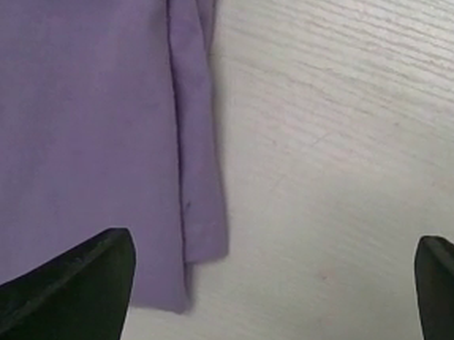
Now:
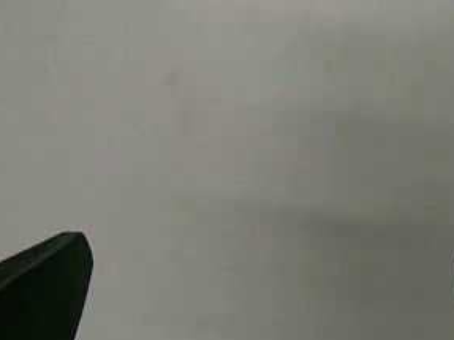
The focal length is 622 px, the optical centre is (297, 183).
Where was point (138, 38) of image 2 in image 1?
[304, 222]
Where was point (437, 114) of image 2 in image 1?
out of view
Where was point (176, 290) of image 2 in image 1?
out of view
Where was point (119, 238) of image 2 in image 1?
out of view
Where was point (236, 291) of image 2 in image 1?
out of view
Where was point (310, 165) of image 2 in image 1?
out of view
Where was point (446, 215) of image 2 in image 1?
out of view
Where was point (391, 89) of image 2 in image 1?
out of view
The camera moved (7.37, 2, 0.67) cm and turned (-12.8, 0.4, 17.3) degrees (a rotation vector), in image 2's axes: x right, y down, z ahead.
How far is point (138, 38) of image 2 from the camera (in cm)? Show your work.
Match in image 1: (304, 222)
Lens distortion: small
Without the rotation = (304, 222) rotated by (12.8, -0.4, -17.3) degrees = (290, 81)
Disparity in x = 290 − 138 = 152 px
Pixels from centre = 290 − 297 = -7 px
Depth = (focal length × move right − pixels from centre × move ahead) ÷ disparity = (622 × 7.37 − (-7) × 0.67) ÷ 152 = (4584.14 − (-4.69)) ÷ 152 = 4588.83 ÷ 152 = 30.2 cm
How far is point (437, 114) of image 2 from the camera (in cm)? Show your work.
Match in image 1: out of view, so can't triangulate
Depth ≈ 29.1 cm
